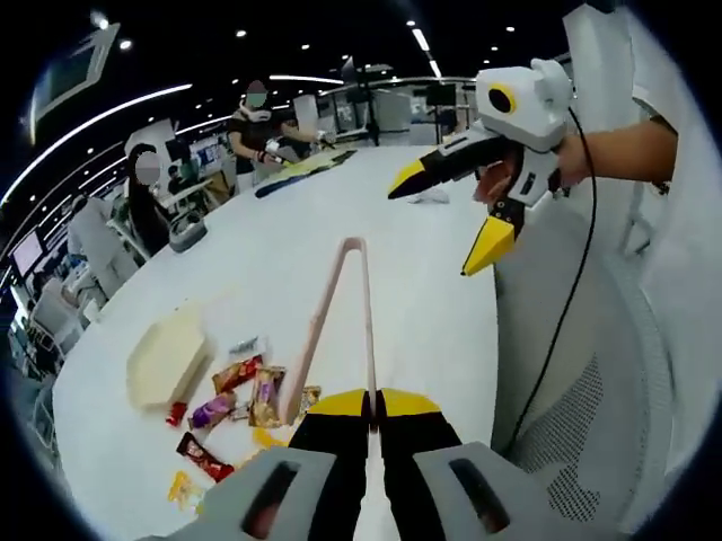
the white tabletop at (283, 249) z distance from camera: 53.2 centimetres.
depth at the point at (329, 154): 156.9 centimetres.
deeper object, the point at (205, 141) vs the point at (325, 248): The point at (205, 141).
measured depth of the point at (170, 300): 43.9 centimetres.
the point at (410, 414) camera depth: 7.9 centimetres.
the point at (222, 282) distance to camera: 46.4 centimetres.
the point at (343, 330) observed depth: 32.5 centimetres.
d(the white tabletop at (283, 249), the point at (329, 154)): 133.0 centimetres.
